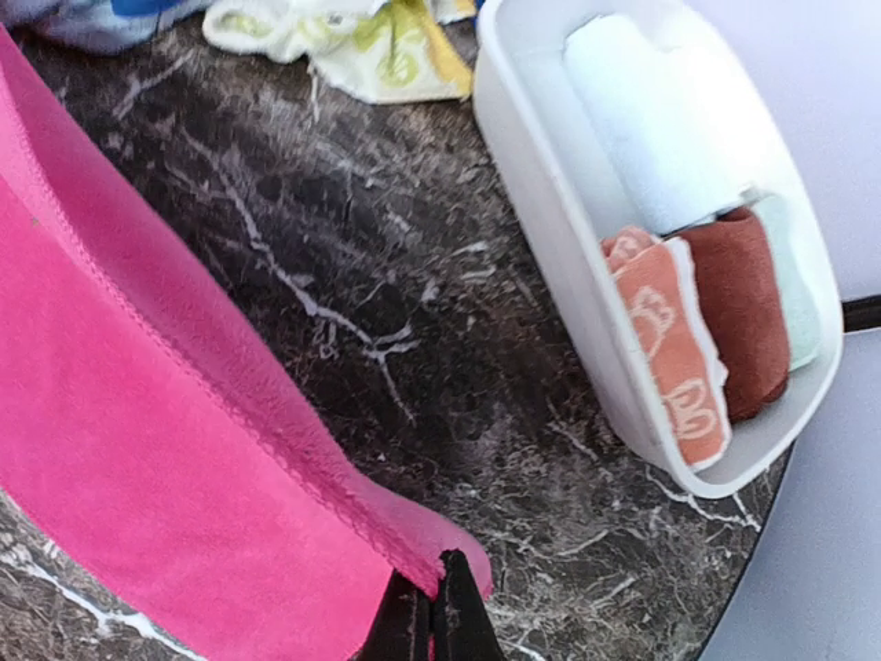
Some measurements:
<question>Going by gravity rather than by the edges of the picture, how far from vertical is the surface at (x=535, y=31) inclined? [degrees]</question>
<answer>15</answer>
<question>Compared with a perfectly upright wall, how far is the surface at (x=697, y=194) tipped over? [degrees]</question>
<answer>54</answer>
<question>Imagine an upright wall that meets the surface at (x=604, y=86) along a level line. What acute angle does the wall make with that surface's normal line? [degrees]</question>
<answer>67</answer>
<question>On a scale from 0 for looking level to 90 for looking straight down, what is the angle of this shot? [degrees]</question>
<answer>70</answer>
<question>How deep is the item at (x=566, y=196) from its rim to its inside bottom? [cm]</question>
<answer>7.0</answer>
